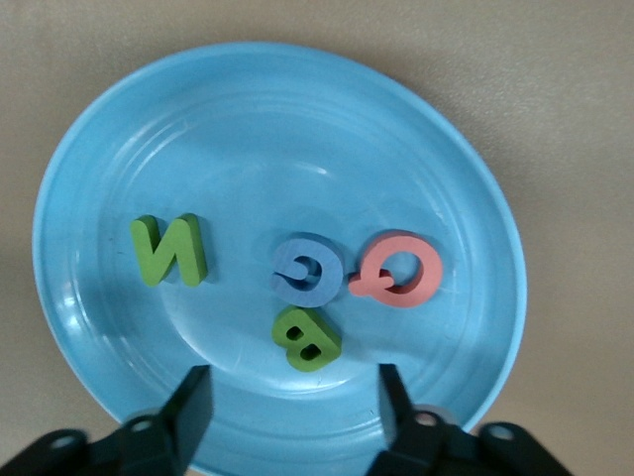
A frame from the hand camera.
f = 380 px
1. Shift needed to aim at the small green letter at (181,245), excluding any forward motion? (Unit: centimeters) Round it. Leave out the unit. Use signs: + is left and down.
+5, -6
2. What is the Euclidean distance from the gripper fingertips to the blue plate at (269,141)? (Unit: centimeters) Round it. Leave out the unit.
10
